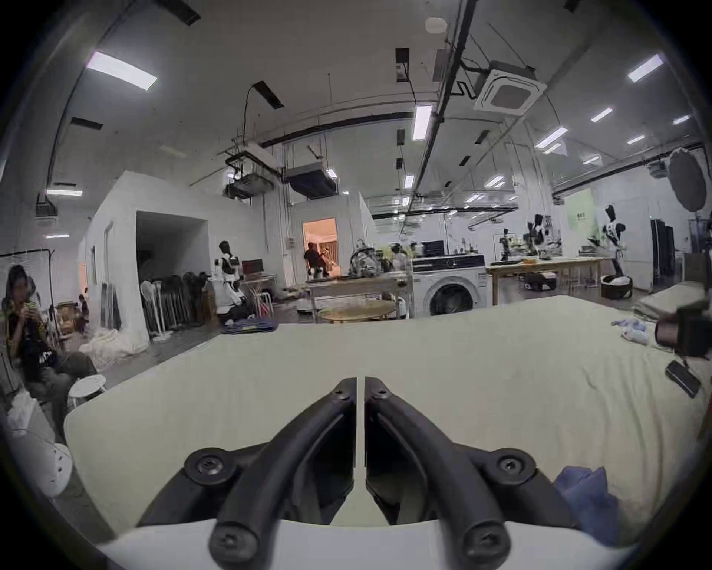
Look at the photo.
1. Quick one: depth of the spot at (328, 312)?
approx. 1.98m
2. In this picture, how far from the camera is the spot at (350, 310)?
approx. 1.95m
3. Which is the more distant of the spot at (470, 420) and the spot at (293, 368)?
the spot at (293, 368)
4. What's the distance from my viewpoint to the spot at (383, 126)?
approx. 5.49m
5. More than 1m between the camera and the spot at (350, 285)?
yes
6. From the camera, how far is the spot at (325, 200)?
approx. 6.49m
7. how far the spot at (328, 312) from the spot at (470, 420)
approx. 1.74m
